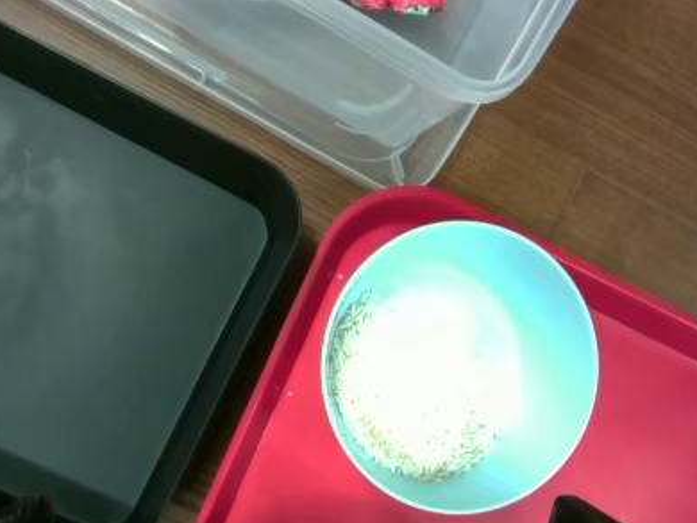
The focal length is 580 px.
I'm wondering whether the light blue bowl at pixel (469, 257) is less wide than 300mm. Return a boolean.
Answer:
True
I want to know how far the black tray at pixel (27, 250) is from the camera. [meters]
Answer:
I'd say 0.25m.
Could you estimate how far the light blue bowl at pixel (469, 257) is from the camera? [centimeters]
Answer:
Around 26cm.
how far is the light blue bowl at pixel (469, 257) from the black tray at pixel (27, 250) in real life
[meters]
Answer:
That's roughly 0.20m.
